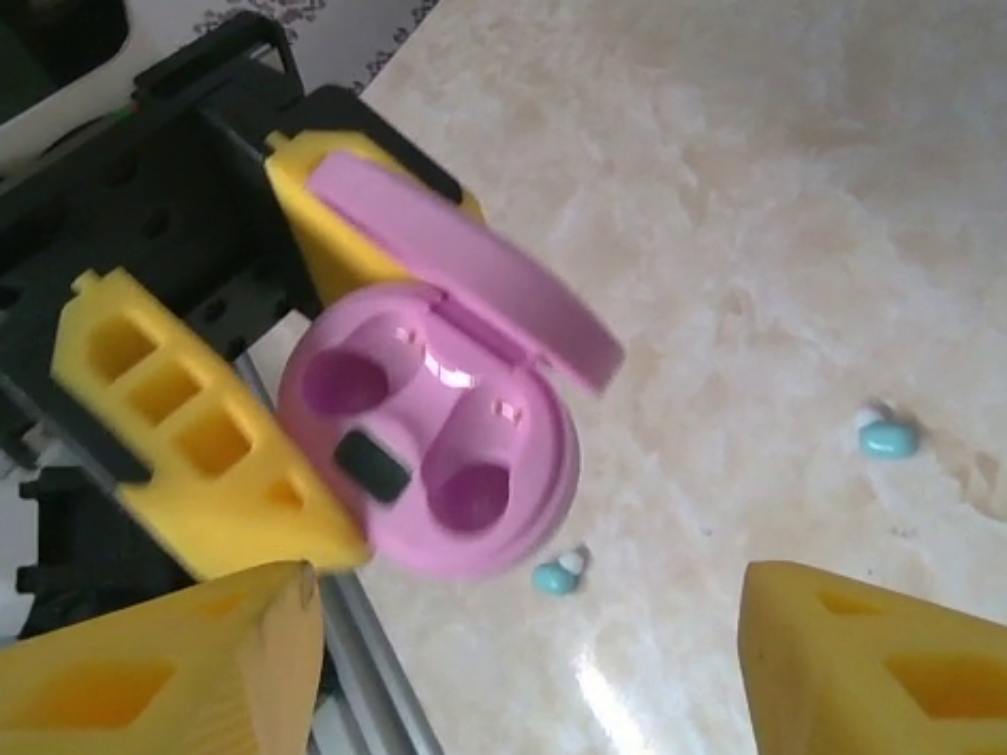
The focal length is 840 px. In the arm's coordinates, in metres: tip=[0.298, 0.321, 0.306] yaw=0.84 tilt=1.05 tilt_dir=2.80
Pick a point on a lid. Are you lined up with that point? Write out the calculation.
Lid: pixel (447, 249)
Where the gripper would land if it went straight down: (958, 681)
Offset right in the picture ≈ -0.008 m
Offset up in the picture ≈ 0.045 m
Picture right, in the arm's axes = (cos(yaw), sin(yaw)) = (cos(0.84), sin(0.84)) = (0.667, 0.745)
Picture up, in the arm's axes = (-sin(yaw), cos(yaw)) = (-0.745, 0.667)
Move = offset right * picture right + offset up * picture up = -0.008 * (0.667, 0.745) + 0.045 * (-0.745, 0.667) = (-0.039, 0.024) m
Target = tip + move = (0.298, 0.321) + (-0.039, 0.024) = (0.259, 0.345) m
Length of the move = sqrt((-0.039)^2 + 0.024^2) = 0.046 m
Lined up (within 0.02 m)? 0.046 >= 0.02, so no
